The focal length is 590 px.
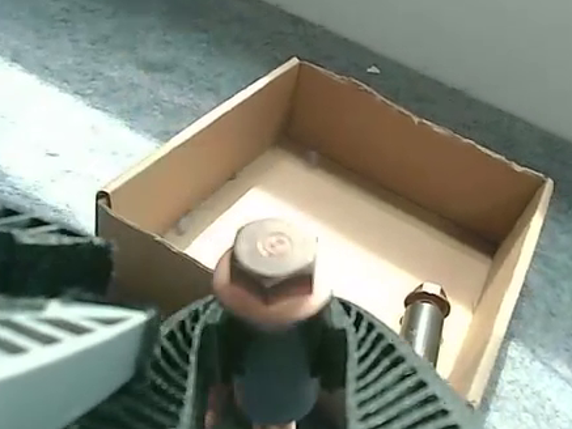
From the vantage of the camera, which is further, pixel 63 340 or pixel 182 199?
pixel 182 199

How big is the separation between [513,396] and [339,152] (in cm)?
16.0

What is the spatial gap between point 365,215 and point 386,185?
30mm

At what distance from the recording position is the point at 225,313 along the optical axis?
11.0 cm

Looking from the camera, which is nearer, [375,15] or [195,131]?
[195,131]

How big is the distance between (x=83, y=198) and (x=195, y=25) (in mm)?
207

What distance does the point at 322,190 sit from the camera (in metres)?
0.325

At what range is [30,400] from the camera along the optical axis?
0.078 metres

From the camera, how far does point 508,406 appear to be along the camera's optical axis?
24.9 cm

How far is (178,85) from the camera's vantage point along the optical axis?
1.245 ft

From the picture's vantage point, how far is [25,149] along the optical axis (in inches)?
12.05

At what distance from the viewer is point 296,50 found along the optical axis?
1.475 feet

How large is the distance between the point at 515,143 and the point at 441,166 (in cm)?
12.6

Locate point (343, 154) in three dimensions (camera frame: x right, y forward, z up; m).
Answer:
(0.034, 0.341, 0.035)

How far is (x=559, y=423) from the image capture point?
0.247 m

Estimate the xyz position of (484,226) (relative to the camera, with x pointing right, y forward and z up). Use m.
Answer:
(0.109, 0.320, -0.007)

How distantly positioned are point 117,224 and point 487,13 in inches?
12.52

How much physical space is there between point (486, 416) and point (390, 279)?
7.4 centimetres

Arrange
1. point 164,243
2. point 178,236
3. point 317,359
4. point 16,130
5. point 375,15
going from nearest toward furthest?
point 317,359 → point 164,243 → point 178,236 → point 16,130 → point 375,15

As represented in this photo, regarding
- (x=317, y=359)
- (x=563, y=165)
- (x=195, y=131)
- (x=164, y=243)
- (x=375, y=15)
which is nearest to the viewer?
(x=317, y=359)

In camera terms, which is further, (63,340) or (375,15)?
(375,15)

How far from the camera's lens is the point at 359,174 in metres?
0.343

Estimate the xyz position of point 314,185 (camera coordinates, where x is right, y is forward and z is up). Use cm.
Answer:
(1.6, 32.7, 1.6)
